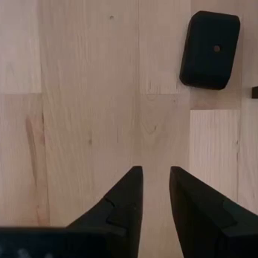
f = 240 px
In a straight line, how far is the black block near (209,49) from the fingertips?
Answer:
13.6 centimeters
